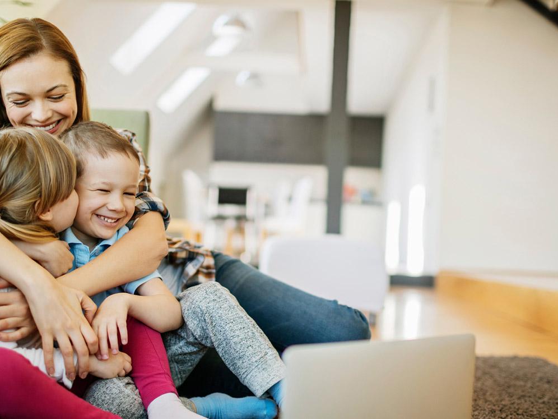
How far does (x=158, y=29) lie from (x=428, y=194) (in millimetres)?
3162

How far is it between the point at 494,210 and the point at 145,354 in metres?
4.27

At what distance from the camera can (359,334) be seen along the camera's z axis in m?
1.21

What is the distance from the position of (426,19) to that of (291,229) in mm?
2841

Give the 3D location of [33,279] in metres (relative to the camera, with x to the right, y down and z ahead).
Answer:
(-0.35, 0.10, 0.86)

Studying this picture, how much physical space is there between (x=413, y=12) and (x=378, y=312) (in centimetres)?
312

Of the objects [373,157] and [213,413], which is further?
[373,157]

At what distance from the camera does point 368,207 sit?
27.6 feet

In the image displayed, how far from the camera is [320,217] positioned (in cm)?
842

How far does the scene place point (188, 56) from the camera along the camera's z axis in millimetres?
7058

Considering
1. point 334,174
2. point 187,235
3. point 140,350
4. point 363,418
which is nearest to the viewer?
point 363,418

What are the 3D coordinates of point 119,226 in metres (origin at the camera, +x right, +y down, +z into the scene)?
(-0.29, 0.03, 1.08)

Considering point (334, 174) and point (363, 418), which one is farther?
point (334, 174)

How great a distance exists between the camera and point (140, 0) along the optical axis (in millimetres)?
4652

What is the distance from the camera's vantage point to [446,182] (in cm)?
474

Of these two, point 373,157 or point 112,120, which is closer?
point 112,120

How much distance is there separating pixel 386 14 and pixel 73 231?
15.0 feet

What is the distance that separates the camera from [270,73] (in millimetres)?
7564

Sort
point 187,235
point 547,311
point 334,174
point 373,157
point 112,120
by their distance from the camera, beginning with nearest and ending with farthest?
point 112,120 < point 547,311 < point 334,174 < point 187,235 < point 373,157

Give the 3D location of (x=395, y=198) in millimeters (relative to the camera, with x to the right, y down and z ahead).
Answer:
(1518, -138, 7491)

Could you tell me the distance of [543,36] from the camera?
15.6 ft

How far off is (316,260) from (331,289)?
0.14m

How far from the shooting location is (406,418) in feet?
2.29
